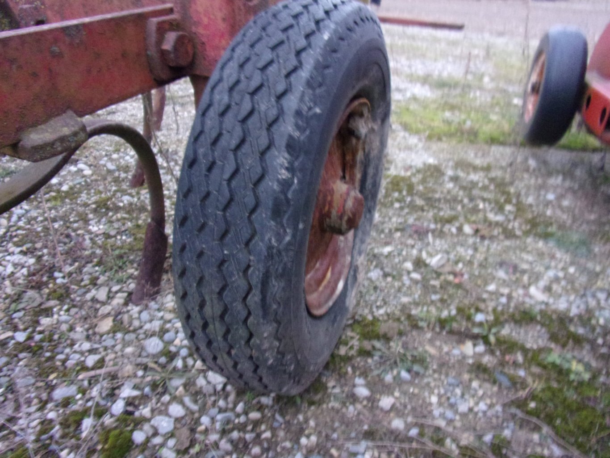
**Question:** The spot at <273, 96> or the curved metal rod seen at <156, 207>: which one is nearer the camera? Use a full sentence.
**Answer:** Measured from the camera, the closer of the spot at <273, 96> and the curved metal rod seen at <156, 207> is the spot at <273, 96>.

**Question:** What distance is the large rusty bolt seen at <342, 209> from the camera at in millimetres? Use a full sentence.
**Answer:** The large rusty bolt seen at <342, 209> lies at roughly 1107 mm from the camera.

**Question:** which of the spot at <89, 326> and the spot at <306, 194> does the camera see from farther away
Use a full sentence.
**Answer:** Ranking the spot at <89, 326> and the spot at <306, 194> by depth, the farther comes out as the spot at <89, 326>.

**Question:** camera to the spot at <24, 65> distance pls
Measure in millimetres. Use a full sentence.
**Answer:** The scene depth at the spot at <24, 65> is 856 mm.

**Question:** Find the distance between the large rusty bolt seen at <342, 209> and the curved metal rod seen at <156, 207>. Measure in millimetres. Use a full sentence.
**Answer:** The large rusty bolt seen at <342, 209> and the curved metal rod seen at <156, 207> are 488 mm apart.

**Question:** Compute the norm of the vector from the spot at <89, 326> to the spot at <24, 65>. Measure in millimetres. Use a full sentence.
**Answer:** Taking depth into account, the spot at <89, 326> and the spot at <24, 65> are 647 mm apart.

